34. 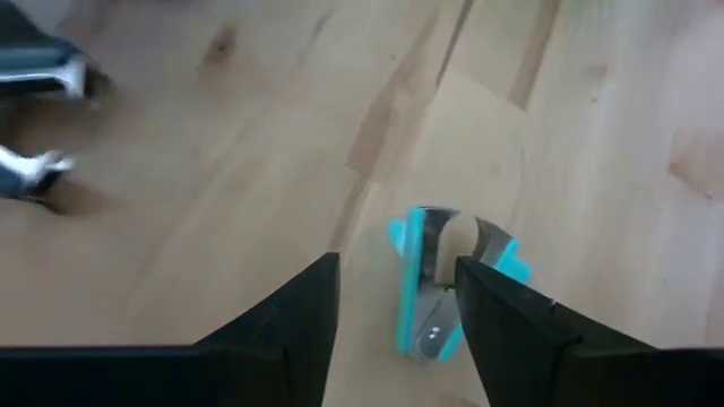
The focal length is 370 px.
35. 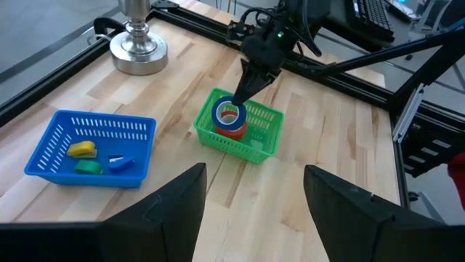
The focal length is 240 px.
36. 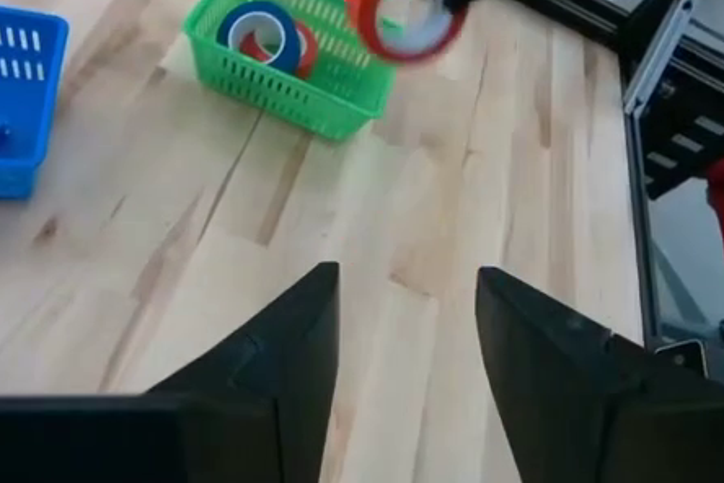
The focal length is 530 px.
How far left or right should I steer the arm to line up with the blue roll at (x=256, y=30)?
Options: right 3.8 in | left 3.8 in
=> left 3.8 in
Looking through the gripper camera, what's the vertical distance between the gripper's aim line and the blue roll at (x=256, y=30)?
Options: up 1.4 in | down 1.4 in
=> up 1.4 in
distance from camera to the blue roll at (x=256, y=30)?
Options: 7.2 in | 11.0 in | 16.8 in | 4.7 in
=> 16.8 in
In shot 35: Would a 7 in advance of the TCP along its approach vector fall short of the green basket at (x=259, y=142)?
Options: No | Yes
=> Yes
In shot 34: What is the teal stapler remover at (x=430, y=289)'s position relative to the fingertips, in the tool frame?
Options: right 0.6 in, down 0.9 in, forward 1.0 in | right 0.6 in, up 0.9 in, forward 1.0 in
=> right 0.6 in, down 0.9 in, forward 1.0 in
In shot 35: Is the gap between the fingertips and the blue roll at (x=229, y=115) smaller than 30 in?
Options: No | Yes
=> Yes
